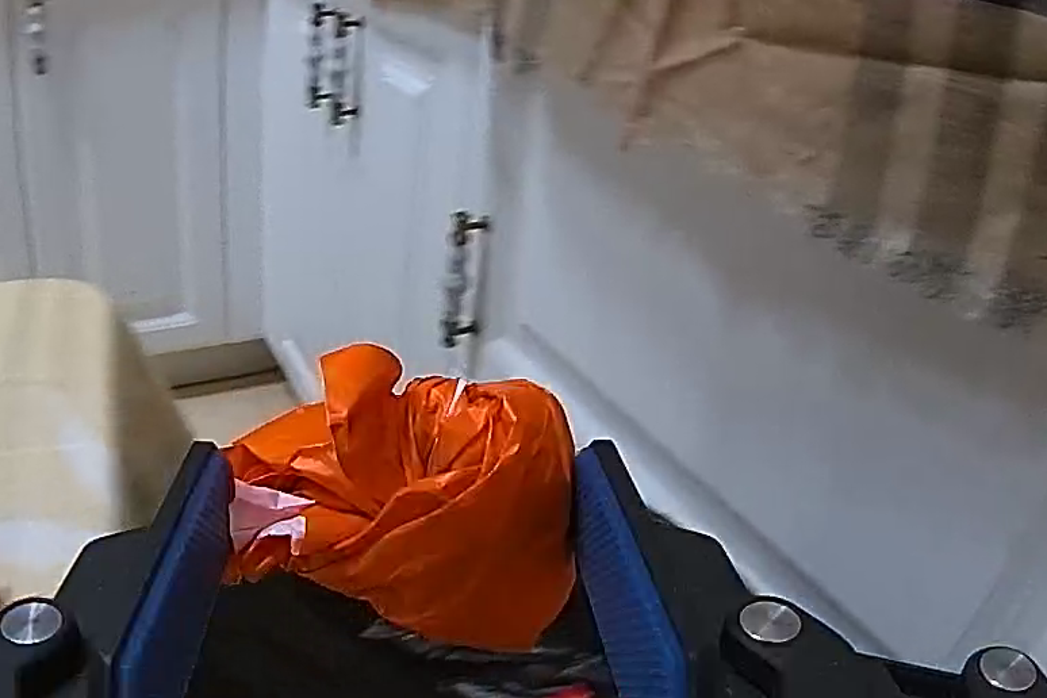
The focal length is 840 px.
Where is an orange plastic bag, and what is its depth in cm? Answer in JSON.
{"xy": [436, 484], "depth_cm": 10.6}
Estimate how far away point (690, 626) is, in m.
0.075
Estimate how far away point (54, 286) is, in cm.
39.2
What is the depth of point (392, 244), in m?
0.815
